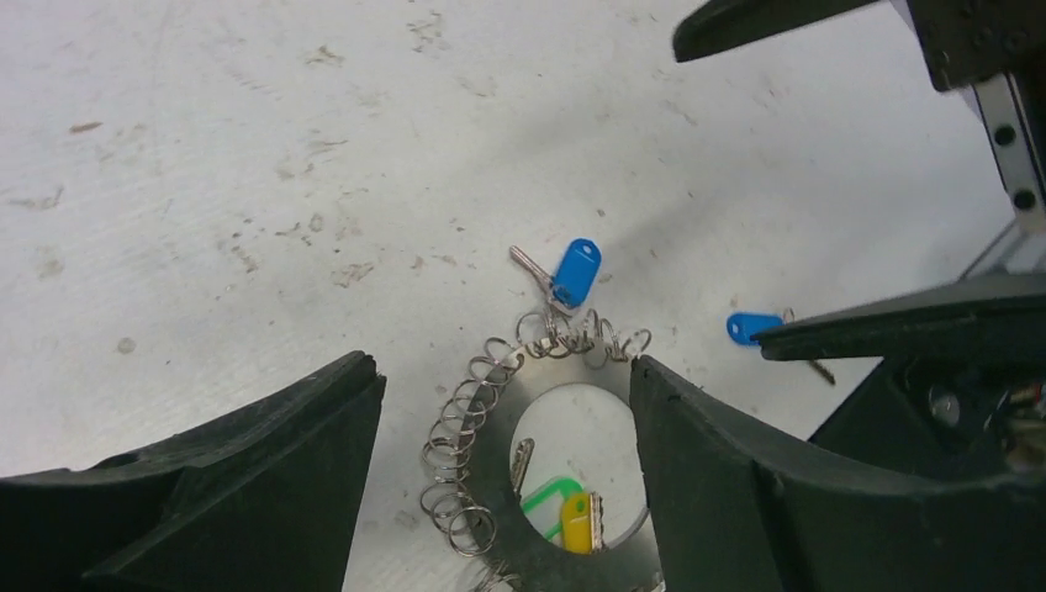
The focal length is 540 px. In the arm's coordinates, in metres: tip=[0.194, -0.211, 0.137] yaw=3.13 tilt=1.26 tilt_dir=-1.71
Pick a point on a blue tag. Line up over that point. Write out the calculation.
Blue tag: pixel (579, 265)
Where the gripper would land: (415, 420)
Offset right in the image ~ 0.087 m
Offset up in the image ~ 0.093 m
Image right, in the arm's axes = (cos(yaw), sin(yaw)) = (cos(3.13), sin(3.13)) = (-1.000, 0.012)
Image up, in the arm's axes = (-sin(yaw), cos(yaw)) = (-0.012, -1.000)
Move = offset right * image right + offset up * image up = 0.087 * (-1.000, 0.012) + 0.093 * (-0.012, -1.000) = (-0.088, -0.092) m
New position = tip + move = (0.194, -0.211) + (-0.088, -0.092) = (0.106, -0.303) m
Length of the move = sqrt((-0.088)**2 + (-0.092)**2) = 0.127 m
Lined up to begin with (within 0.02 m)? 0.127 >= 0.02, so no
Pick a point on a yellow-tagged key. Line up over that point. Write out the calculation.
Yellow-tagged key: pixel (575, 514)
Where the gripper would land: (415, 420)
Offset right in the image ~ 0.083 m
Offset up in the image ~ -0.043 m
Image right, in the arm's axes = (cos(yaw), sin(yaw)) = (cos(3.13), sin(3.13)) = (-1.000, 0.012)
Image up, in the arm's axes = (-sin(yaw), cos(yaw)) = (-0.012, -1.000)
Move = offset right * image right + offset up * image up = 0.083 * (-1.000, 0.012) + (-0.043) * (-0.012, -1.000) = (-0.082, 0.044) m
New position = tip + move = (0.194, -0.211) + (-0.082, 0.044) = (0.112, -0.167) m
Length of the move = sqrt((-0.082)**2 + 0.044**2) = 0.093 m
Lined up to begin with (within 0.02 m)? 0.093 >= 0.02, so no
